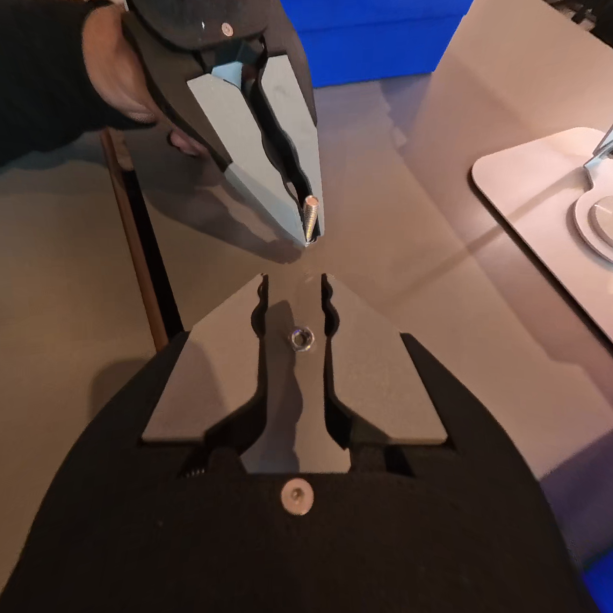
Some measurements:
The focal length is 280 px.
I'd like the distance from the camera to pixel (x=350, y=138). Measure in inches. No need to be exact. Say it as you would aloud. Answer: eleven inches
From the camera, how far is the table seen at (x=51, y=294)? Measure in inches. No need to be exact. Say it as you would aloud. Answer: eight inches
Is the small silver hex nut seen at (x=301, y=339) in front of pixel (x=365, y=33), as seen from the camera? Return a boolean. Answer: true
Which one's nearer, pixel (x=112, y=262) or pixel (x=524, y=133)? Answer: pixel (x=112, y=262)
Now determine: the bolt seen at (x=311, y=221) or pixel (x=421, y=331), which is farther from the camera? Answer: pixel (x=421, y=331)
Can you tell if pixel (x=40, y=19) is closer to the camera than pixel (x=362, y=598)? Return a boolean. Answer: false
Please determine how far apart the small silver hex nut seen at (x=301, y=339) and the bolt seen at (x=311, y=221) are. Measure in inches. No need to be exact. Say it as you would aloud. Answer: three inches
